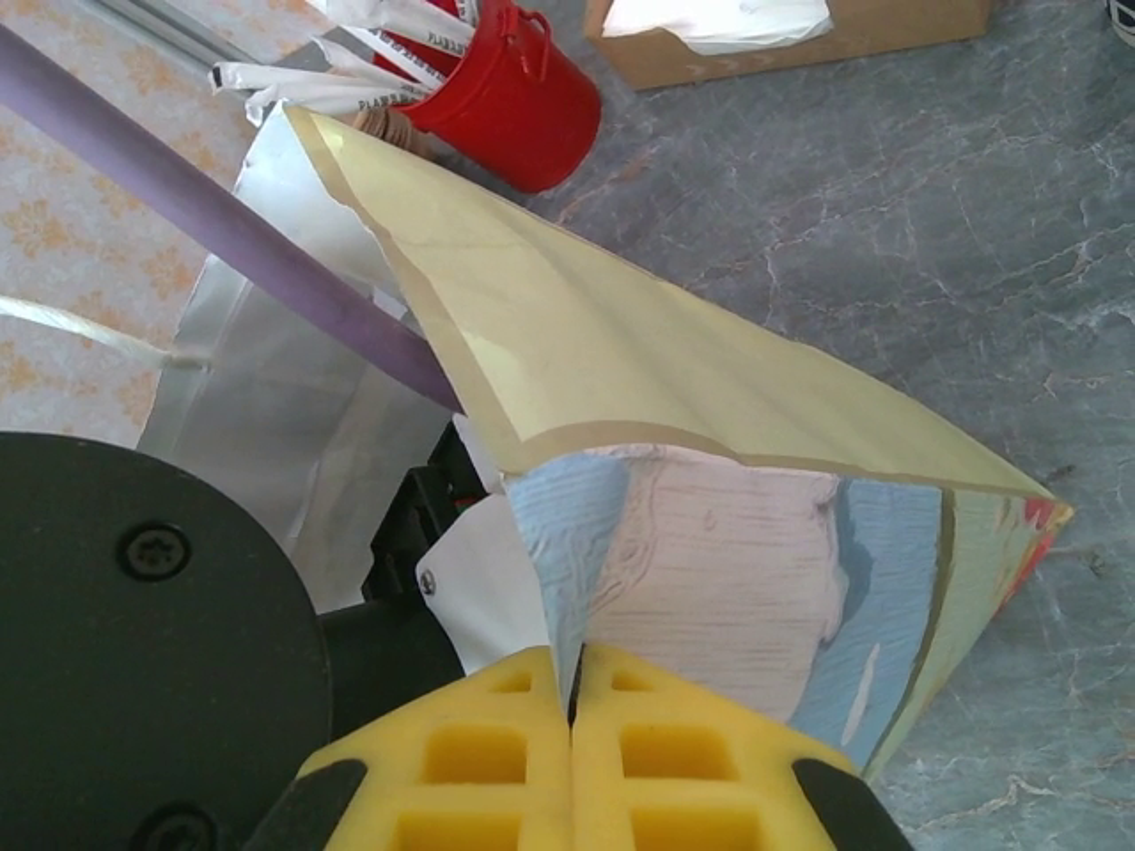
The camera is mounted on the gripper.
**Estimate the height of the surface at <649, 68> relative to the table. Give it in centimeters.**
Roughly 2.3 centimetres.

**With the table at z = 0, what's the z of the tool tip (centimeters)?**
Roughly 26.1 centimetres.

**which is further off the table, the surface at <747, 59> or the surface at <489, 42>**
The surface at <489, 42>.

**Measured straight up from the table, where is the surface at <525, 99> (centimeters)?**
Roughly 6.6 centimetres.

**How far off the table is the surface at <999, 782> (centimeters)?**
Roughly 0.0 centimetres.

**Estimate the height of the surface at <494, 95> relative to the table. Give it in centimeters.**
Roughly 8.6 centimetres.

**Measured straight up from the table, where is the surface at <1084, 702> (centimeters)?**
Roughly 0.0 centimetres.

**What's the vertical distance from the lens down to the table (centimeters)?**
Roughly 34.2 centimetres.

